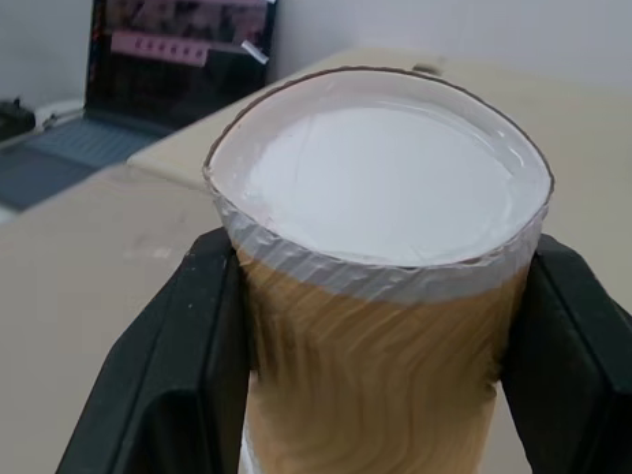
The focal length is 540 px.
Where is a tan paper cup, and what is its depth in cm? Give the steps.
Location: (381, 200)
Endpoints: (241, 265), (505, 335)
Apparent size = sqrt((505 - 241)^2 + (335 - 265)^2) = 273 px
Actual size: about 3.9 cm
Distance = focal length * actual size / apparent size = 540 * 3.9 / 273 = 7.7 cm
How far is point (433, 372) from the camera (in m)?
0.072
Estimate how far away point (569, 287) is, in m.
0.073
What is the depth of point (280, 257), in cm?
6.9
